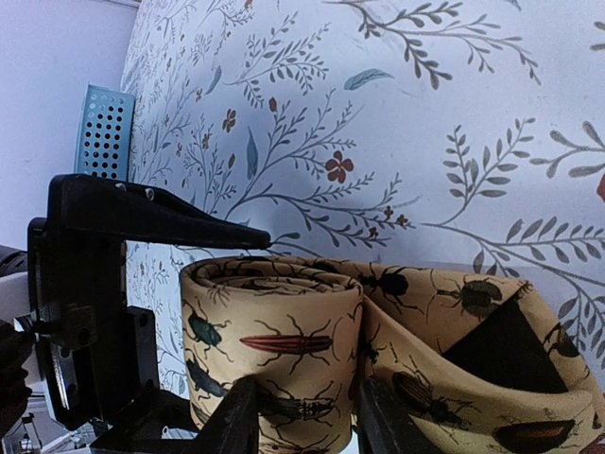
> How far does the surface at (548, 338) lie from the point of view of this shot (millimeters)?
67 mm
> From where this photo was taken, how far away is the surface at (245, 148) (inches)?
7.4 in
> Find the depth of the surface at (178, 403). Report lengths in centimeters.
14.9 cm
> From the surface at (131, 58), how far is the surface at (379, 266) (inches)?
26.1 in
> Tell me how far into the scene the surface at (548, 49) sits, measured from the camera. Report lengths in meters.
0.068 m
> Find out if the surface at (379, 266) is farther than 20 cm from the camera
No
